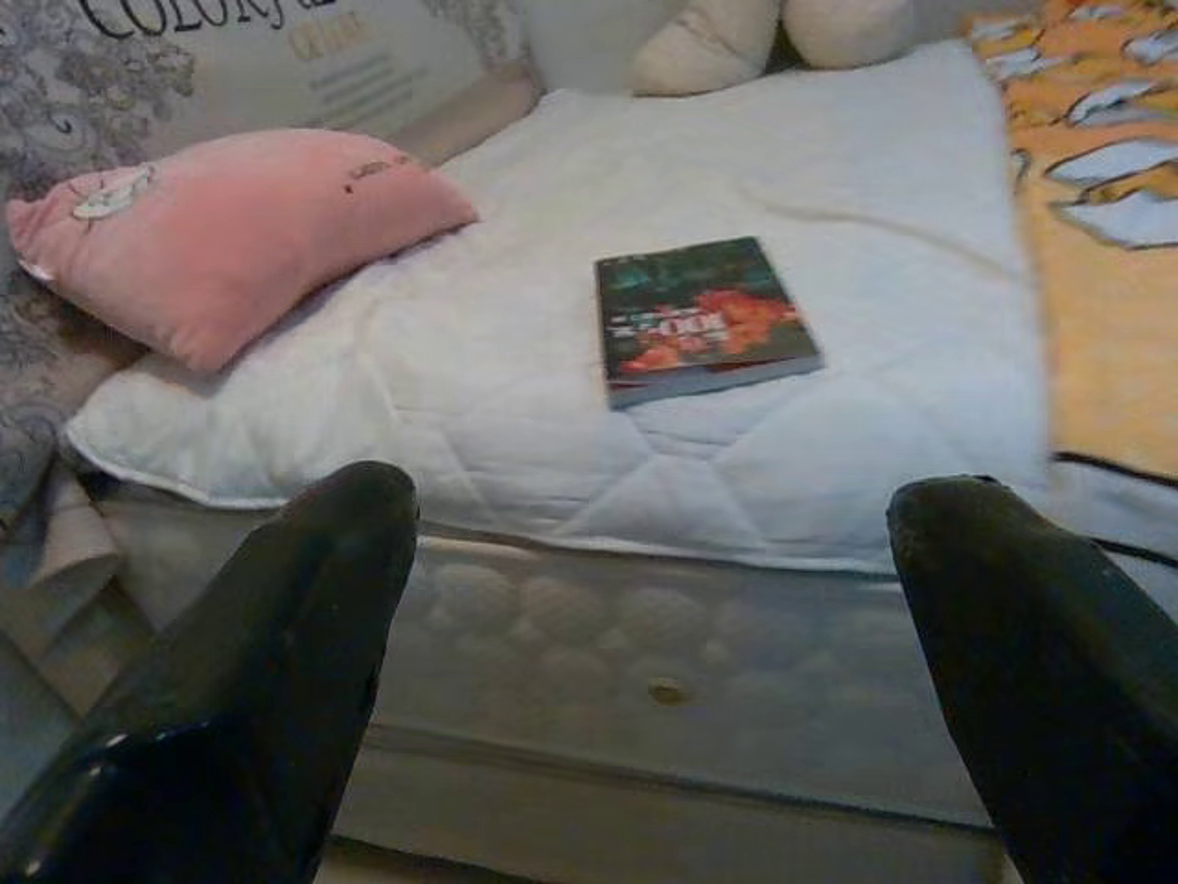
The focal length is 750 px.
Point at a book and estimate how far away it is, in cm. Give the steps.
Location: (700, 319)
Opposite edges: (600, 337), (791, 300)
Apparent span = √((791 - 600)² + (337 - 300)²) = 195 px
Physical span ≈ 14.2 cm
Depth = focal length · physical span / apparent span = 750 · 14.2 / 195 = 54.6 cm
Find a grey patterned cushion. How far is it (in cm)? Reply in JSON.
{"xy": [111, 76], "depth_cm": 75.4}
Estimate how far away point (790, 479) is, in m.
0.45
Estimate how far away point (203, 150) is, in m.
0.72
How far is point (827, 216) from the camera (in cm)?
67.8
